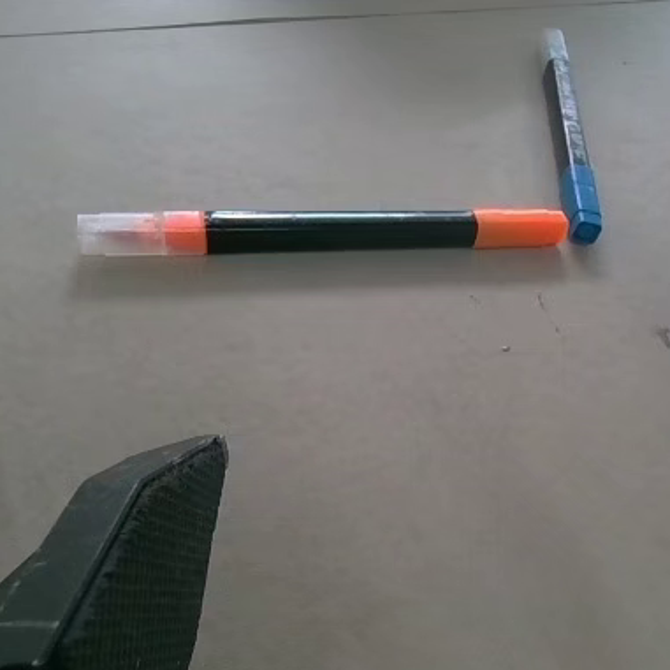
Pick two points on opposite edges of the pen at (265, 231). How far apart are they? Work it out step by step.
True size ~ 13.7 cm
Opposite edges: (78, 233), (565, 230)
Size in the image = sqrt((565 - 78)**2 + (233 - 230)**2) = 487 px
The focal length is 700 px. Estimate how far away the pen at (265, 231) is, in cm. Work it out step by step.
Distance from the camera = focal length * true size / size in the image = 700 * 13.7 / 487 = 19.7 cm
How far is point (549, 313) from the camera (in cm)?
19.3
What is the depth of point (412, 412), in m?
0.16
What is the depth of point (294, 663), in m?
0.12
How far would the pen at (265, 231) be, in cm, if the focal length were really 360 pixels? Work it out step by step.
Distance from the camera = focal length * true size / size in the image = 360 * 13.7 / 487 = 10.1 cm
